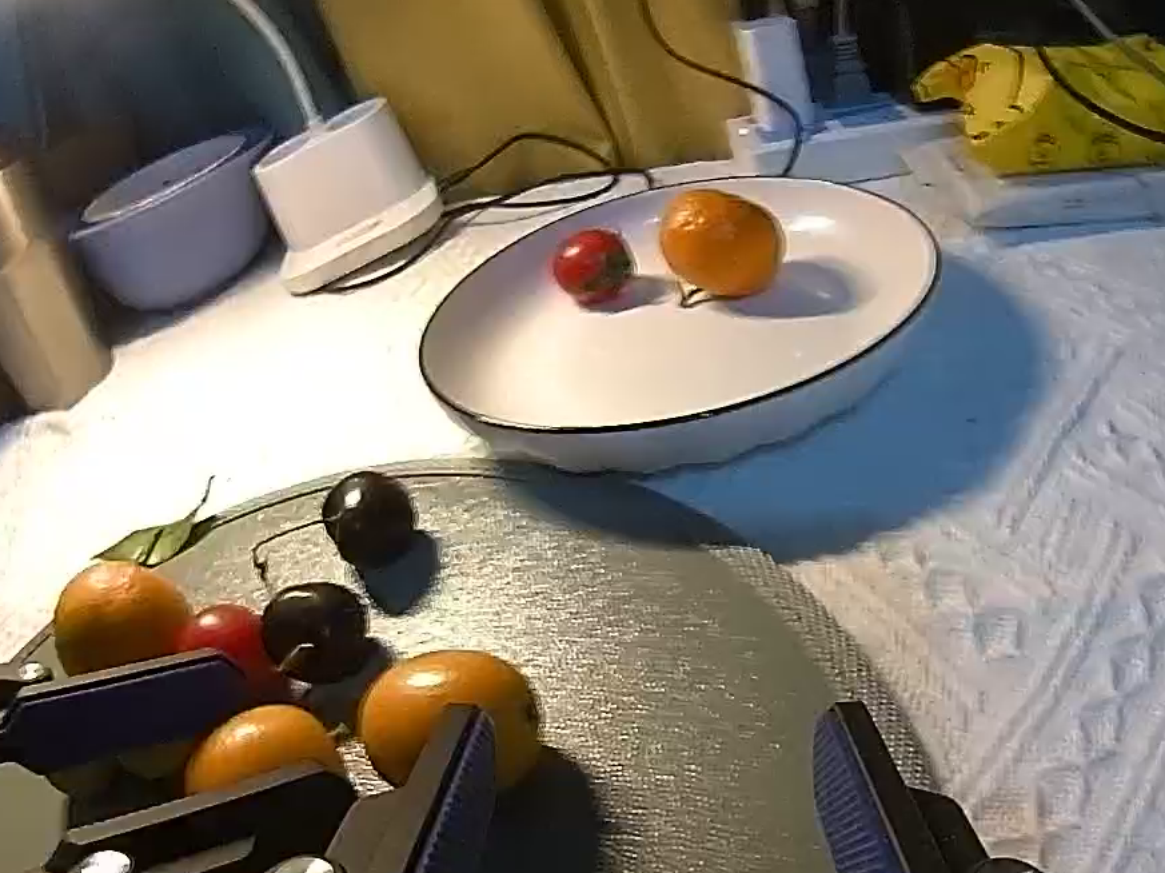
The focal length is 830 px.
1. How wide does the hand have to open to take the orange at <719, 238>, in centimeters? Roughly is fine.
4 centimeters.
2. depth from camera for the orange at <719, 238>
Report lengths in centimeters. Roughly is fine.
27 centimeters.
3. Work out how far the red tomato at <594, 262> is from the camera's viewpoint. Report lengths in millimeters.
301 millimeters.
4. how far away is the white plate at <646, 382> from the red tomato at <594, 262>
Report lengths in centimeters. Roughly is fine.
7 centimeters.
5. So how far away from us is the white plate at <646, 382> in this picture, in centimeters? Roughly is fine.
27 centimeters.
